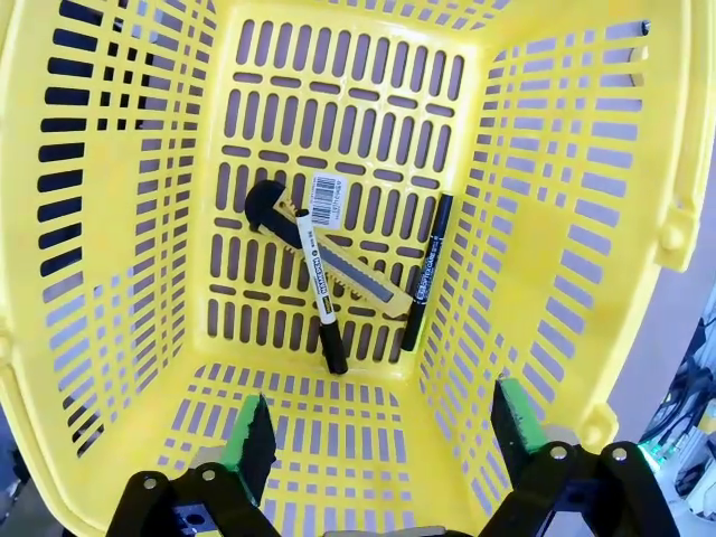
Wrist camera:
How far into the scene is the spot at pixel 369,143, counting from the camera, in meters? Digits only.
0.276
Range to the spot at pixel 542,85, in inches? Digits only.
7.5
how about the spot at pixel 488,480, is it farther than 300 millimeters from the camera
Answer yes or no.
no
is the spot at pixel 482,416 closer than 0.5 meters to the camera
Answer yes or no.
yes
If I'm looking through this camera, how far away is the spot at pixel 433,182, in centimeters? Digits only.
28.6
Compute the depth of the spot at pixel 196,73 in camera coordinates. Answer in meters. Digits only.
0.226
